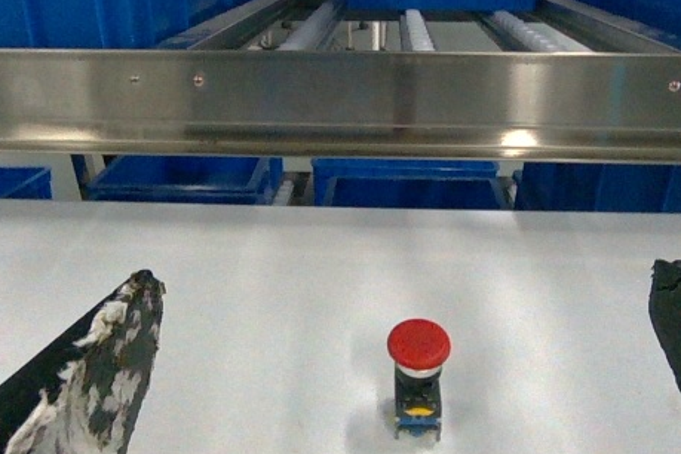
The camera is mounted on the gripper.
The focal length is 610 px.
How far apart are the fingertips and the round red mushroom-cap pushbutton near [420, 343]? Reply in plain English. The round red mushroom-cap pushbutton near [420, 343] is located 11.0 in from the end effector's fingertips.
